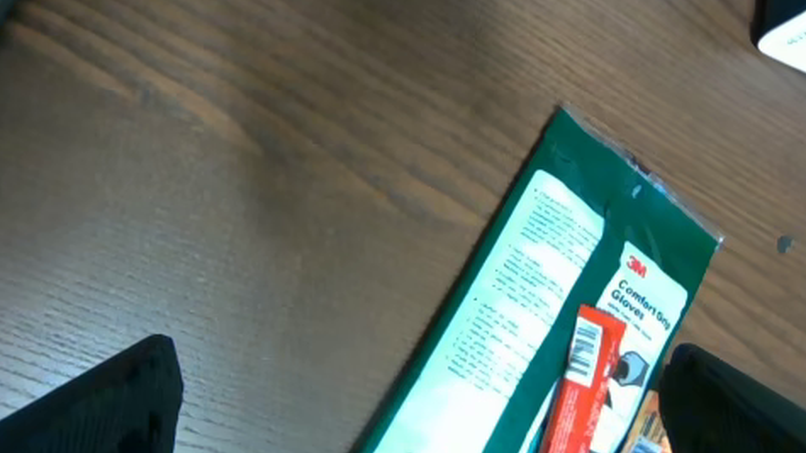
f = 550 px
Query: In the camera's view, would moving the gripper a little to the right bring it sideways nearer to the red bar wrapper?
(a) no
(b) yes
Result: b
Query: Which side of the red bar wrapper do I nudge, right or left, so it ends up closer to the middle of the image?
(a) right
(b) left
Result: a
Query: Pushing the green packet located at 596,240 from its right side in the image, would it travel toward the middle or the edge of the photo?
(a) the middle
(b) the edge
Result: a
Query: Suppose a robot drags the green packet located at 596,240 a little to the right. Relative to the image, is that away from the centre or toward the centre?
(a) away from the centre
(b) toward the centre
Result: a
